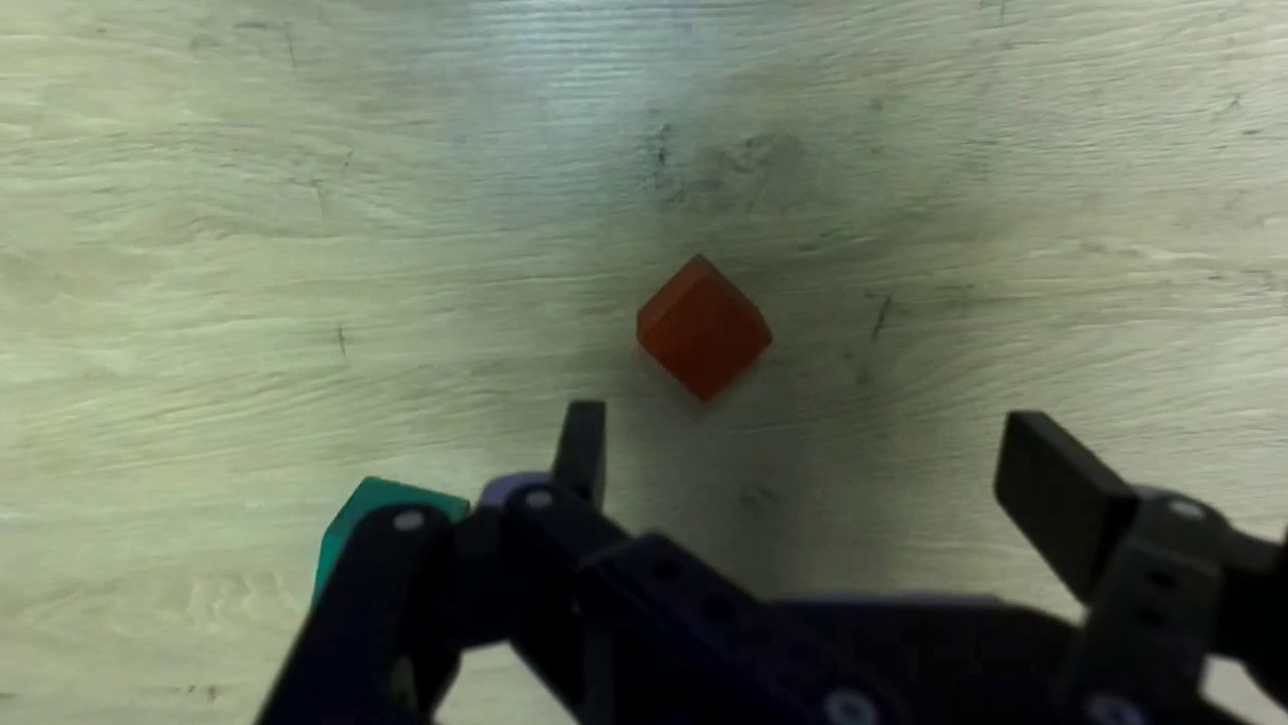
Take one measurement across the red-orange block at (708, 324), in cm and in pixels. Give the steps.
Physical size ~ 4.2 cm
Endpoints: (666, 366), (741, 292)
Apparent size = sqrt((741 - 666)**2 + (366 - 292)**2) = 105 px
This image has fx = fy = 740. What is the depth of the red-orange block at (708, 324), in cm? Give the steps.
Depth = focal length * physical size / apparent size = 740 * 4.2 / 105 = 29.6 cm
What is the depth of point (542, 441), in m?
0.35
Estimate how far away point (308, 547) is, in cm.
36.9
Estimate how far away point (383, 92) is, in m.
0.29
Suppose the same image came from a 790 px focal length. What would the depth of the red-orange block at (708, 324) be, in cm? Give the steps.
Depth = focal length * physical size / apparent size = 790 * 4.2 / 105 = 31.6 cm
